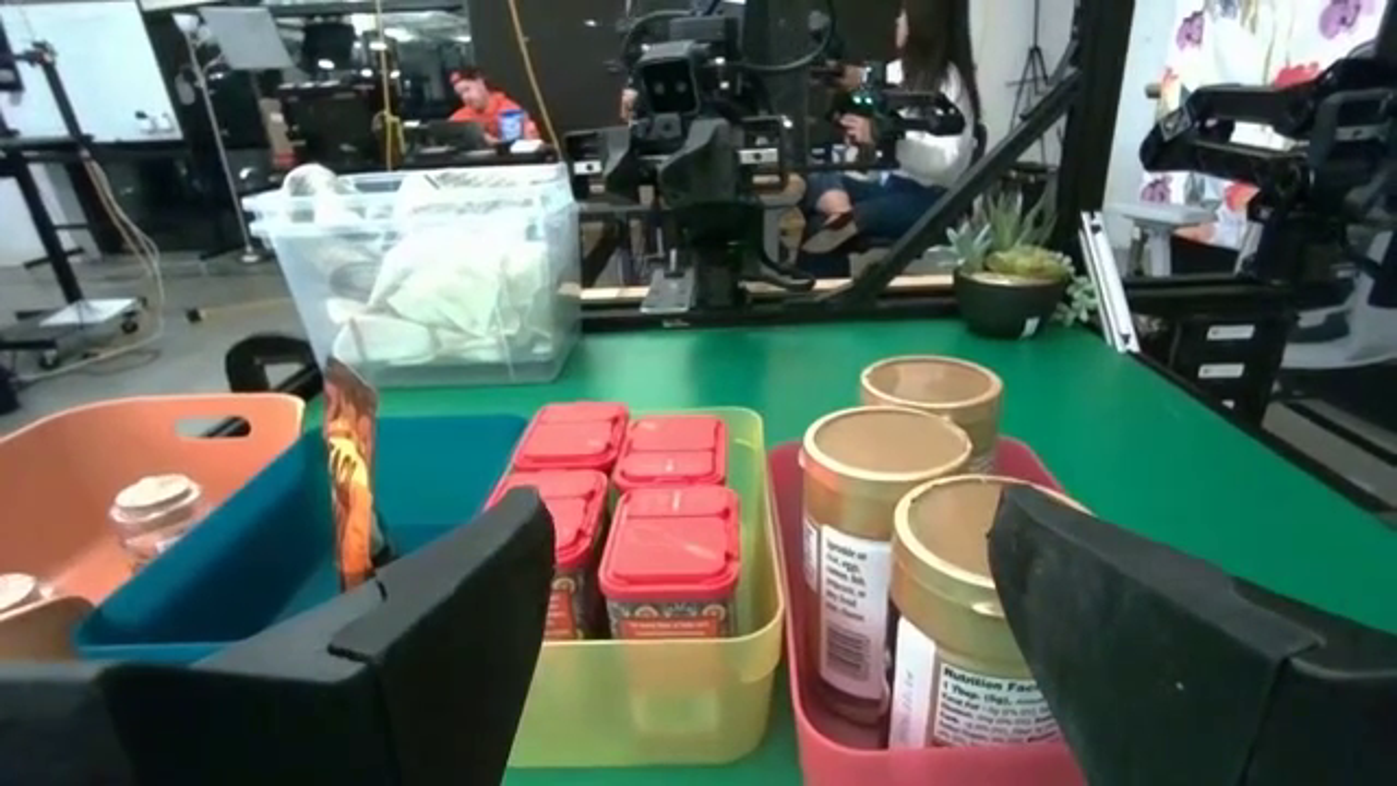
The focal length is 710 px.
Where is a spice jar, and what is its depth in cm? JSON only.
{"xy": [968, 699], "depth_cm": 20.1}
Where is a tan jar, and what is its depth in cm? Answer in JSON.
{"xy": [880, 448], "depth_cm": 26.4}
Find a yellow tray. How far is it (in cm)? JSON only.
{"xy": [638, 701], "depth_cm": 25.5}
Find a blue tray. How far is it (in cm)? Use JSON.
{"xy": [245, 575], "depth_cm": 33.2}
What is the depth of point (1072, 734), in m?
0.085
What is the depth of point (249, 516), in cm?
33.9
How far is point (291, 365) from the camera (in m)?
0.745
